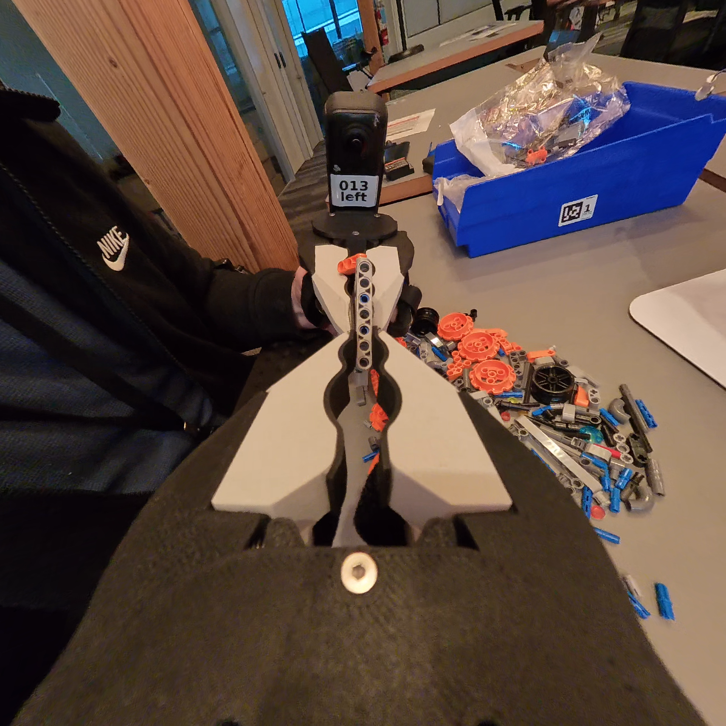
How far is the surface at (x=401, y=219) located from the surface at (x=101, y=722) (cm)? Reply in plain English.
The vector from the surface at (x=401, y=219) to the surface at (x=101, y=722) has a length of 65.2 cm.
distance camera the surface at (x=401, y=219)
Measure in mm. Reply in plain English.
Relative to the camera, the surface at (x=401, y=219) sits at a depth of 594 mm.
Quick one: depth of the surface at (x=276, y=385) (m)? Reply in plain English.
The surface at (x=276, y=385) sits 0.097 m from the camera.
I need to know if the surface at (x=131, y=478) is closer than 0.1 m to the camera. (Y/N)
N
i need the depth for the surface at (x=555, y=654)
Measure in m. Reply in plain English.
In camera coordinates, the surface at (x=555, y=654) has a depth of 0.041 m.
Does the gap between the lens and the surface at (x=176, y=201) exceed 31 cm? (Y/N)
Y
